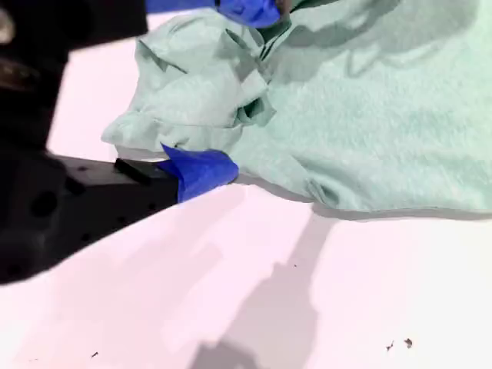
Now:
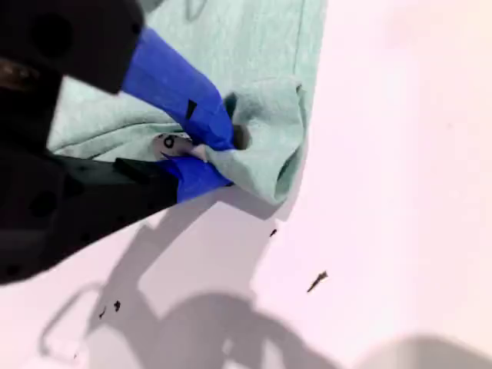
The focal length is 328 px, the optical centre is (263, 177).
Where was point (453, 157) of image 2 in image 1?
out of view
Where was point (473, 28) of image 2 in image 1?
out of view
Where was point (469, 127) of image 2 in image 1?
out of view
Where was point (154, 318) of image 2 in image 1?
out of view
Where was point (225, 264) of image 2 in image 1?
out of view
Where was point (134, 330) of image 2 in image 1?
out of view
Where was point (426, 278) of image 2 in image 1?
out of view
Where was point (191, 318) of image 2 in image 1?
out of view
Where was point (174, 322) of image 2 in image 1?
out of view
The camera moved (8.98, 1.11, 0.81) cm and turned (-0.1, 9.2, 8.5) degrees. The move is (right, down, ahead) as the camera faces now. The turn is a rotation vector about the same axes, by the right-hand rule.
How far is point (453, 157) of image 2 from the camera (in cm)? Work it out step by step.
Match in image 1: out of view, so can't triangulate
Depth by eye ≈ 10.0 cm
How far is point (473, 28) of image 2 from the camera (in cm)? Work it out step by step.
Match in image 1: out of view, so can't triangulate
Depth by eye ≈ 10.9 cm
